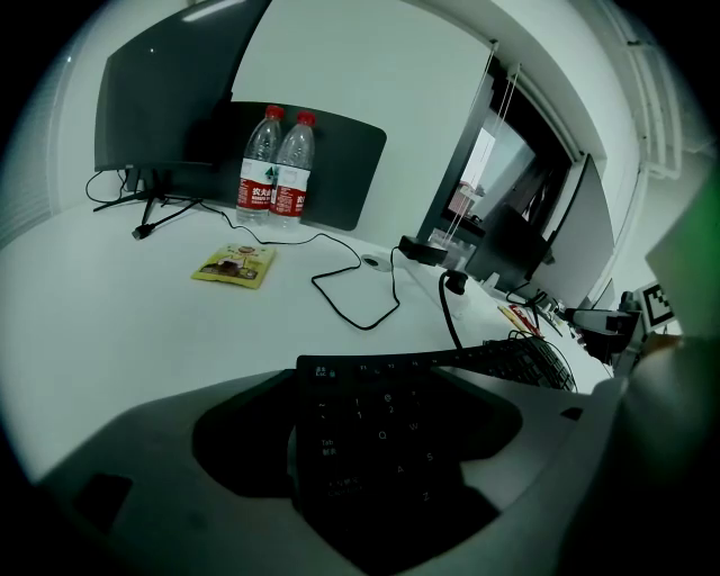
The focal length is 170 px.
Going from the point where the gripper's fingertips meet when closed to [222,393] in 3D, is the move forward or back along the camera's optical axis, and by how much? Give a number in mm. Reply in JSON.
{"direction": "back", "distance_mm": 55}

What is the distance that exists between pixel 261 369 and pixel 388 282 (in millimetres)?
212

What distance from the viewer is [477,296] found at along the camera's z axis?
0.368 metres

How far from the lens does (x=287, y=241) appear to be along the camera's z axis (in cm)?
27.4

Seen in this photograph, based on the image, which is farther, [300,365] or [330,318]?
[330,318]

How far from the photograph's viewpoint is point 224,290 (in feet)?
0.465

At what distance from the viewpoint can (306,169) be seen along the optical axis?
25.7 centimetres

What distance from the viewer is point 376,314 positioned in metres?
0.193

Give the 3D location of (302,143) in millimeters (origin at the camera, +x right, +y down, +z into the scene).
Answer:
(-103, -247, 229)

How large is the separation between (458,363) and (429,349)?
4.8 cm

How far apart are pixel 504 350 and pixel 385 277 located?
0.198 meters

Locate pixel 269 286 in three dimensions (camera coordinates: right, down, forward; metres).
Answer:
(-0.101, -0.002, 0.171)

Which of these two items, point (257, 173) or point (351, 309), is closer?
point (351, 309)

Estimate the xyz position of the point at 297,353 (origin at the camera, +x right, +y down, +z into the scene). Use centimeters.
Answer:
(-5.0, 5.1, 12.2)

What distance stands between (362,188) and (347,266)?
195 millimetres

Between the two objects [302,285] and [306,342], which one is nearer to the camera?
[306,342]

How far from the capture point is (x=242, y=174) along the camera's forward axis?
0.752ft

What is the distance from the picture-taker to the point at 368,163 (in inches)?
12.09

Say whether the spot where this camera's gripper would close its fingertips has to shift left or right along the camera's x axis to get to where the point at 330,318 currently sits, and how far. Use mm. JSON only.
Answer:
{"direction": "left", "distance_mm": 40}

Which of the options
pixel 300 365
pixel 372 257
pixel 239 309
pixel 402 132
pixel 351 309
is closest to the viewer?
pixel 300 365

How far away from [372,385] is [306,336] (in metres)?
0.069

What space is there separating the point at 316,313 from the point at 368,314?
2.29 inches

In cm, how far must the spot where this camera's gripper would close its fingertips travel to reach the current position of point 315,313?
8.1

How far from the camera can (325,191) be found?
33.3 centimetres

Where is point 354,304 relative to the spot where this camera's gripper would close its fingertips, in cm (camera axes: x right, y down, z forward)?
(-1.7, -3.4, 8.7)

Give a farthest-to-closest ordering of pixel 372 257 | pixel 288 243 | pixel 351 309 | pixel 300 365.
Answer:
pixel 372 257
pixel 288 243
pixel 351 309
pixel 300 365

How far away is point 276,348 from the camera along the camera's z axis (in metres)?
0.119
